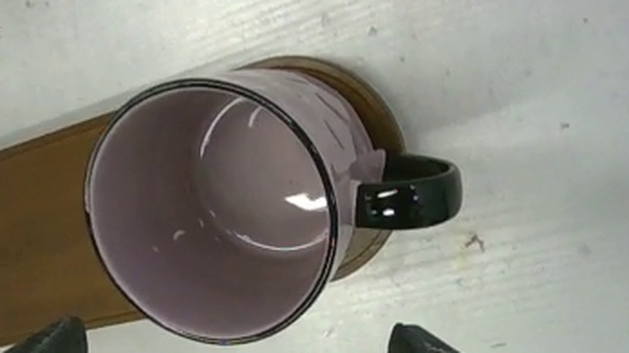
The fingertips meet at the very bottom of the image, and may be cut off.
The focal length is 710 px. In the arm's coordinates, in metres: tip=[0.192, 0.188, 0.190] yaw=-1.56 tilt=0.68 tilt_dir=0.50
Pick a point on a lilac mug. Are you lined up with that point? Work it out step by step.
Lilac mug: pixel (215, 205)
Spot straight below the gripper: (328, 243)
Offset right in the image ~ -0.069 m
Offset up in the image ~ -0.008 m (measured in the arm's xy plane; from this camera angle, the point appears above the landing spot)
Image right, in the arm's axes = (cos(yaw), sin(yaw)) = (cos(-1.56), sin(-1.56)) = (0.011, -1.000)
Image up, in the arm's axes = (-sin(yaw), cos(yaw)) = (1.000, 0.011)
Move = offset right * image right + offset up * image up = -0.069 * (0.011, -1.000) + (-0.008) * (1.000, 0.011) = (-0.009, 0.069) m
New position = tip + move = (0.192, 0.188) + (-0.009, 0.069) = (0.183, 0.257) m
Distance to move = sqrt((-0.009)**2 + 0.069**2) = 0.070 m
Lined up (within 0.02 m)? 0.070 >= 0.02, so no
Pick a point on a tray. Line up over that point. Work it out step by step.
Tray: pixel (18, 241)
Spot straight below the gripper: (328, 243)
Offset right in the image ~ -0.184 m
Offset up in the image ~ -0.040 m
Image right, in the arm's axes = (cos(yaw), sin(yaw)) = (cos(-1.56), sin(-1.56)) = (0.011, -1.000)
Image up, in the arm's axes = (-sin(yaw), cos(yaw)) = (1.000, 0.011)
Move = offset right * image right + offset up * image up = -0.184 * (0.011, -1.000) + (-0.040) * (1.000, 0.011) = (-0.042, 0.184) m
New position = tip + move = (0.192, 0.188) + (-0.042, 0.184) = (0.150, 0.372) m
Distance to move = sqrt((-0.042)**2 + 0.184**2) = 0.189 m
Lined up to begin with (within 0.02 m)? 0.189 >= 0.02, so no
